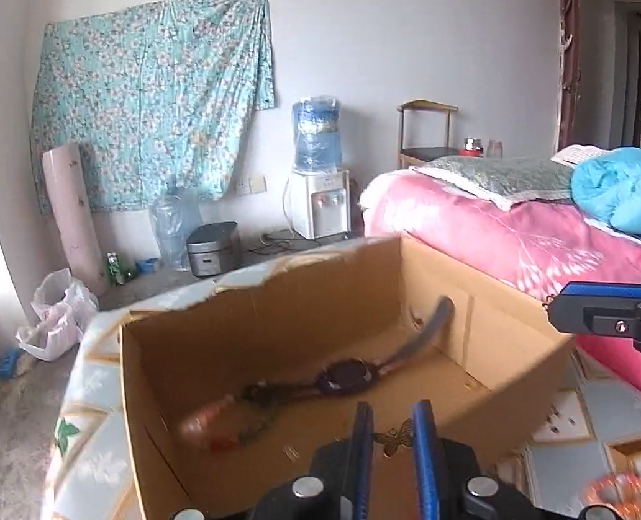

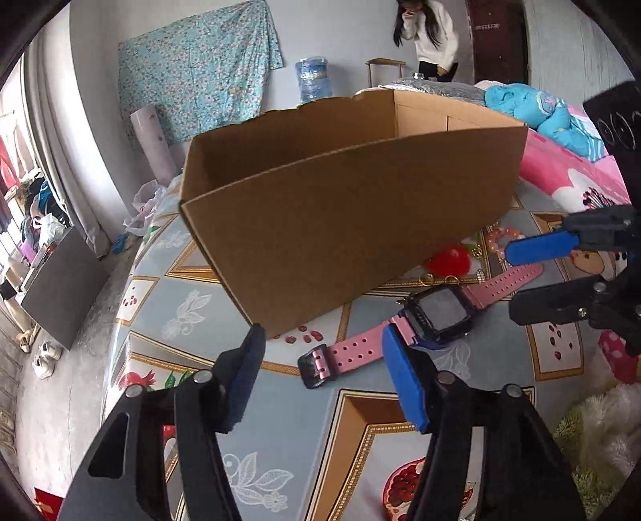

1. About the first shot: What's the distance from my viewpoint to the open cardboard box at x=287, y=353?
Looks like 37.9 cm.
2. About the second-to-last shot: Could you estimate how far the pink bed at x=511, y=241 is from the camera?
That's 57.8 cm.
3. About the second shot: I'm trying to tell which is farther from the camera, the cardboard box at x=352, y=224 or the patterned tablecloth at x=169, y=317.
The patterned tablecloth is farther.
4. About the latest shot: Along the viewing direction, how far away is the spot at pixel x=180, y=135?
Looks like 151.9 cm.
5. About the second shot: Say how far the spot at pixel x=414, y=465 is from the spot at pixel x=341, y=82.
Roughly 234.6 cm in a straight line.
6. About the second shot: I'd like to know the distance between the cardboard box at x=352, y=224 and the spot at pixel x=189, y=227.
approx 8.3 cm
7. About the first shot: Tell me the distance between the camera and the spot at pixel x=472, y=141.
119.1 cm or so.
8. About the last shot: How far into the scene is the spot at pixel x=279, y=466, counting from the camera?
The depth is 10.6 cm.
